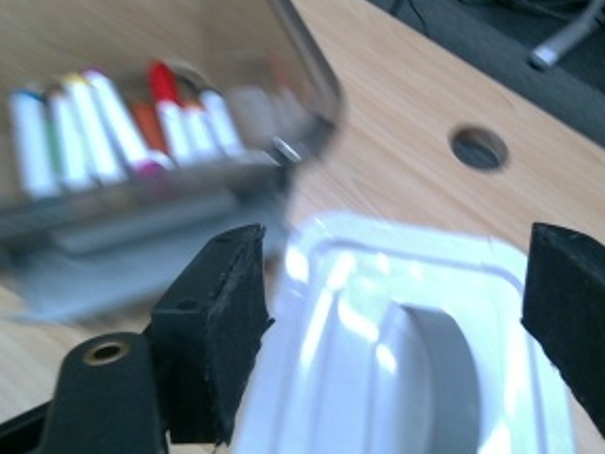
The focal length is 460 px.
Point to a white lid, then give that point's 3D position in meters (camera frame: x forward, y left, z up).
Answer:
(332, 318), at (0.257, -0.018, -0.051)

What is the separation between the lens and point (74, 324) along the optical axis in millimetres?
254

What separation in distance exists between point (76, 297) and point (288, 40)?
13.3 centimetres

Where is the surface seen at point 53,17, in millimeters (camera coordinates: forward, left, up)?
(331, 168, 143)

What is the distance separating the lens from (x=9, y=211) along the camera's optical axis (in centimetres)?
14.1

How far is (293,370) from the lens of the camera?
0.240 metres

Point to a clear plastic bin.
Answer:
(299, 57)

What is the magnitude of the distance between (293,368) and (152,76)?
22.3 centimetres

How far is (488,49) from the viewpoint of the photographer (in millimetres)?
1493

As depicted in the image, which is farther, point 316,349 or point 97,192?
point 316,349

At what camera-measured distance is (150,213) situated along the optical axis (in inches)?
6.27

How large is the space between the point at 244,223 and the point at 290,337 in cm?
9.5

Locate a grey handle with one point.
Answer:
[427, 391]

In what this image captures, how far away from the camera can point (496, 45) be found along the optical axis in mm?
1513

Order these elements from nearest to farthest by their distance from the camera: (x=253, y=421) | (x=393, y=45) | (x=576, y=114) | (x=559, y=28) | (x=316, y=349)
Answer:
(x=253, y=421) → (x=316, y=349) → (x=393, y=45) → (x=576, y=114) → (x=559, y=28)

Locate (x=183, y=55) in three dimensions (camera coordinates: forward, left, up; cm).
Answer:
(35.9, 8.9, 13.1)

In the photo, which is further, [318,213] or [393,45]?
[393,45]

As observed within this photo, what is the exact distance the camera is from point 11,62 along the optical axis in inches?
13.39

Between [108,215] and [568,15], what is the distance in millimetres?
1999

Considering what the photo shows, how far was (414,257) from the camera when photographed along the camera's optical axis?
0.281 metres
